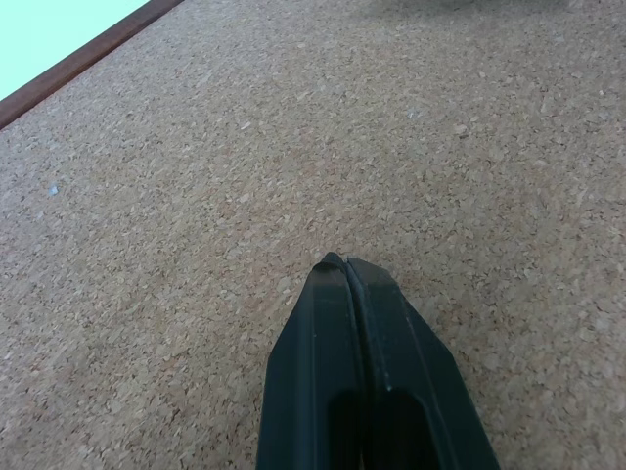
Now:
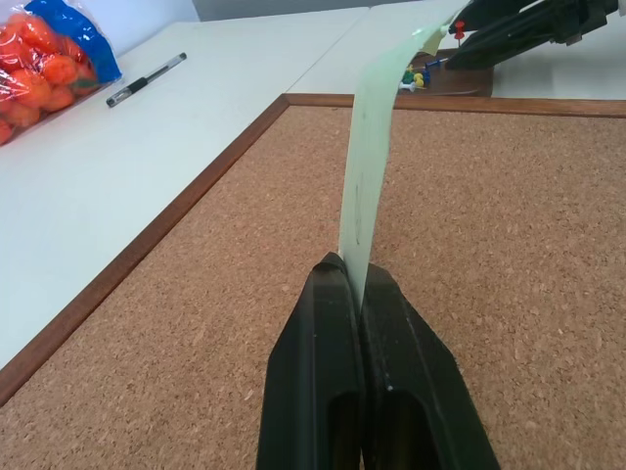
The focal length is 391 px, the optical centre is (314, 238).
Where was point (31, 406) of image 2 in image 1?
[36, 126]
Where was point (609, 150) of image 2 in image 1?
out of view
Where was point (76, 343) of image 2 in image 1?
[82, 82]
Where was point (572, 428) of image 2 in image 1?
[583, 169]
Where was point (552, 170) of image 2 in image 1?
out of view
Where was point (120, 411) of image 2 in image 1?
[118, 132]
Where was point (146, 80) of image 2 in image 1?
out of view
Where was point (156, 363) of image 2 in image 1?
[157, 99]
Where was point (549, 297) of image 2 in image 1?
[597, 63]
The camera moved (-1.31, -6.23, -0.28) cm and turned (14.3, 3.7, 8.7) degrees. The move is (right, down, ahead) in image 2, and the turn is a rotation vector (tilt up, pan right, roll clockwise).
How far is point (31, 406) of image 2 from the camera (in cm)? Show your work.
In image 1: (36, 126)
Lens distortion: small
Corrected for the turn = (36, 126) rotated by (-14.3, -3.7, -8.7) degrees = (-3, 269)
Parallax in y = 269 - 406 = -137 px
Pixels from centre = 269 - 238 = 31 px
Depth = (focal length * move down - pixels from centre * move ahead) / parallax = (391 * (-6.23) - 31 * (-0.28)) / (-137) = (-2435.93 - (-8.68)) / (-137) = -2427.25 / (-137) = 17.7 cm
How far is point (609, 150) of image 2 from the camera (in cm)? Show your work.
In image 1: out of view, so can't triangulate
Depth ≈ 20.8 cm
